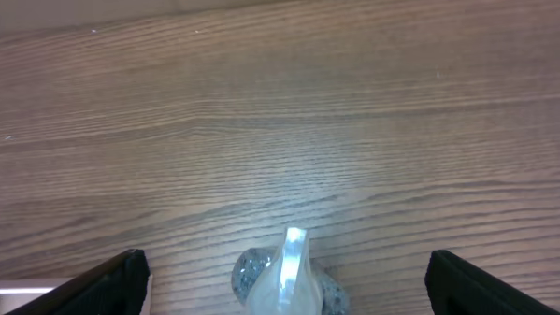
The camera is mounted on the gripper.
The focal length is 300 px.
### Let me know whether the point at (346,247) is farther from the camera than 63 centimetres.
No

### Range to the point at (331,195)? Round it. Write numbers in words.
Thirty-one centimetres

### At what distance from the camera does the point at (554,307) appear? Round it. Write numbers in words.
Twenty-seven centimetres

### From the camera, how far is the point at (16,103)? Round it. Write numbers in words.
Thirty-seven centimetres

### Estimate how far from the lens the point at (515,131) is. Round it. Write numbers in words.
Thirty-two centimetres

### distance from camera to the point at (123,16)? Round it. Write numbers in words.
Thirty-nine centimetres

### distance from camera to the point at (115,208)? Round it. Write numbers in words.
Thirty-three centimetres

